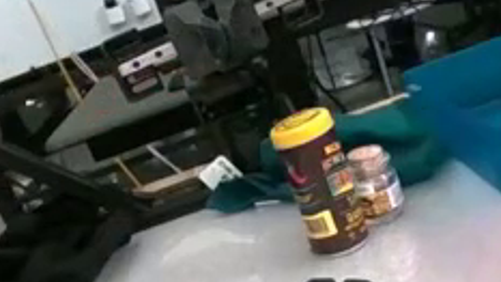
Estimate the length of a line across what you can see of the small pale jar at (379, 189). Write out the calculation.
True size ≈ 6.1 cm
Endpoints: (361, 148), (390, 215)
Size in the image = √((390 − 361)² + (215 − 148)²) = 73 px
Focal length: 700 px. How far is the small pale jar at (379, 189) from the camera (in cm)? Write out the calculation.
Distance = focal length × true size / size in the image = 700 × 6.1 / 73 = 58.5 cm
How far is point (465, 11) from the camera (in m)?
2.755
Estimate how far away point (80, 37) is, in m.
3.068
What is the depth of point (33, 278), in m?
0.631
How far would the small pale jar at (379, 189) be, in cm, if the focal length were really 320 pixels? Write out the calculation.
Distance = focal length × true size / size in the image = 320 × 6.1 / 73 = 26.7 cm
